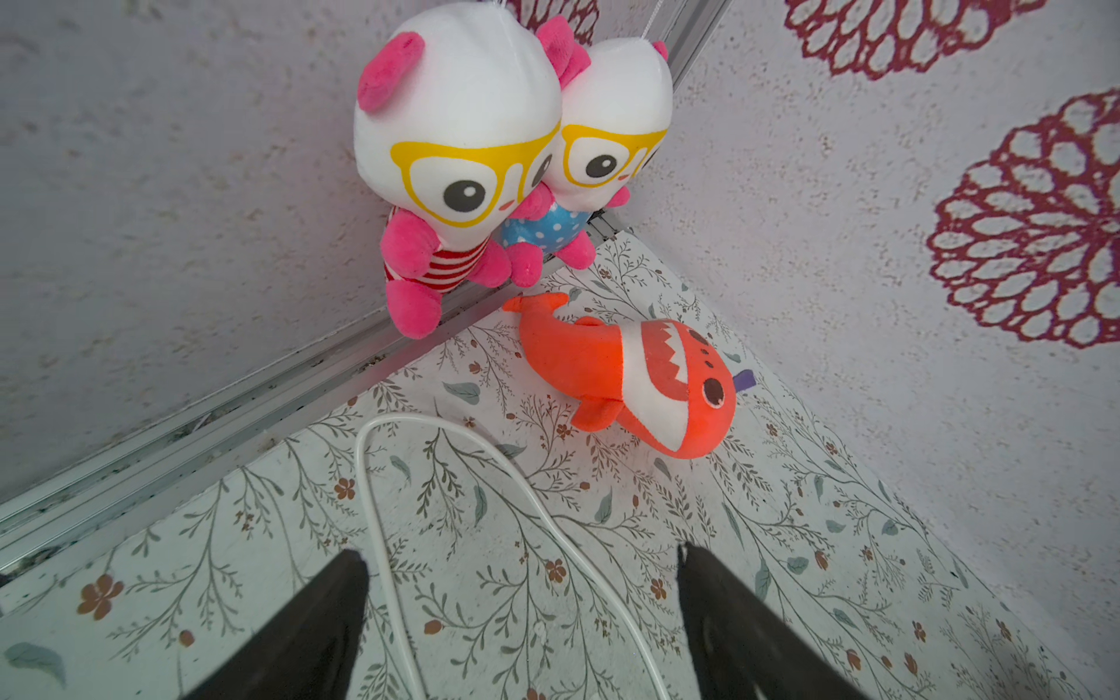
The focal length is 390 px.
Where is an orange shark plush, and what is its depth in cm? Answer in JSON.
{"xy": [647, 375], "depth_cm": 30.5}
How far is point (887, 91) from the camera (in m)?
0.34
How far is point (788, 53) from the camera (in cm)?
37.1
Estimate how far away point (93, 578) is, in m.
0.20
